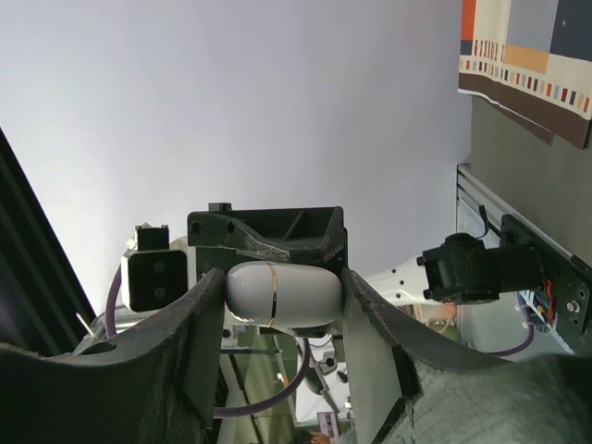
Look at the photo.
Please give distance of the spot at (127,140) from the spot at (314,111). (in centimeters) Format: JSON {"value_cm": 38.1}
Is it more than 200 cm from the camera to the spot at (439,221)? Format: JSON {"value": false}
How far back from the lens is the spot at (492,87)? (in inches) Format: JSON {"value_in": 21.4}
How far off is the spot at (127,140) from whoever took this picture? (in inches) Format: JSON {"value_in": 28.6}
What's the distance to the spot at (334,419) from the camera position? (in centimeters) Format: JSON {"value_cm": 347.0}
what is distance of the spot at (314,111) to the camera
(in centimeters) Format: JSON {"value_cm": 68.9}
